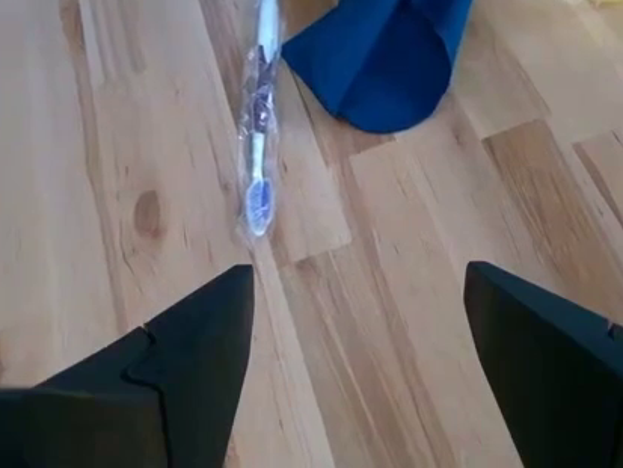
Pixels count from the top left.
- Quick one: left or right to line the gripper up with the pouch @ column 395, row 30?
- right
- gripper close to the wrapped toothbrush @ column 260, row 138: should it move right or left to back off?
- right
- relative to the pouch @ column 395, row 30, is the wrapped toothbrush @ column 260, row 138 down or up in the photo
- down
